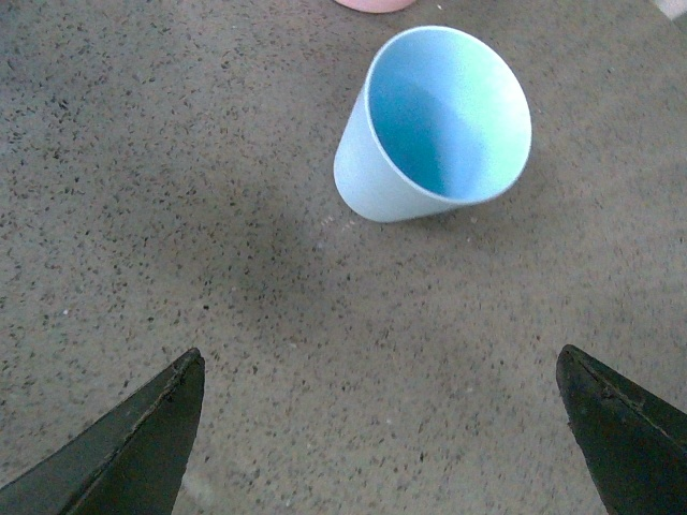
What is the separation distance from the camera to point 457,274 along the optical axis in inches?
9.97

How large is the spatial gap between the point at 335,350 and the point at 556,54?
0.266 metres

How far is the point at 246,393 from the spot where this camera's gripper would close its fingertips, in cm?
12.7

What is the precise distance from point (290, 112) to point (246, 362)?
0.135 m

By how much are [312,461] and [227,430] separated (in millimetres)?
46

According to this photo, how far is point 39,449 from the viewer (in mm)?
178

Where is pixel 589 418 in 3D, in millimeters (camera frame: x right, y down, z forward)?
(51, 33, 88)

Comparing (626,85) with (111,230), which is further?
(626,85)

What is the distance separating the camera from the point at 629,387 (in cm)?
8.2

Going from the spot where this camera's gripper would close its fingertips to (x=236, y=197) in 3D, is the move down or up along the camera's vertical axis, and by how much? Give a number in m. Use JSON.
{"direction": "up", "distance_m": 0.056}

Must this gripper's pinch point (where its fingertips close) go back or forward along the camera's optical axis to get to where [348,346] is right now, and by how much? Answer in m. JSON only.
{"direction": "forward", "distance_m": 0.126}

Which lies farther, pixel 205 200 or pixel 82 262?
pixel 205 200

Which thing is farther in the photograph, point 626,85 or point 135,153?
point 626,85

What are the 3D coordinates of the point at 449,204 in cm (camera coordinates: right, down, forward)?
(4.1, -2.3, 16.7)

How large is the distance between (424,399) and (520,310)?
0.276 ft

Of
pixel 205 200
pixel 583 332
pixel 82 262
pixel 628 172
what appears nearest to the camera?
pixel 82 262

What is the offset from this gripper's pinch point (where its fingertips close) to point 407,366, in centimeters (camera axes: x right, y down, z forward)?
(2.7, 3.5, 13.5)

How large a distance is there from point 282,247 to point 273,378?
0.066 m

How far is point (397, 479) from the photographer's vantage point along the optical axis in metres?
0.224

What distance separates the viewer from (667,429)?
71 millimetres

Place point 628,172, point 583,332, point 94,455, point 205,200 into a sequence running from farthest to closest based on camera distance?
point 628,172 → point 583,332 → point 205,200 → point 94,455

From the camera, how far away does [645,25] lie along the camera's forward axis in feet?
1.122

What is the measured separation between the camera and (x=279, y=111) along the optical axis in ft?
0.762

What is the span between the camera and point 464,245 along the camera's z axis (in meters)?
0.258

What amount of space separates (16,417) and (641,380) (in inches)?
14.04

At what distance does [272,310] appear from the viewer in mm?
216

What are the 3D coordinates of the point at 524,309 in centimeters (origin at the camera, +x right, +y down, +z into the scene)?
(11.2, 2.9, 26.5)
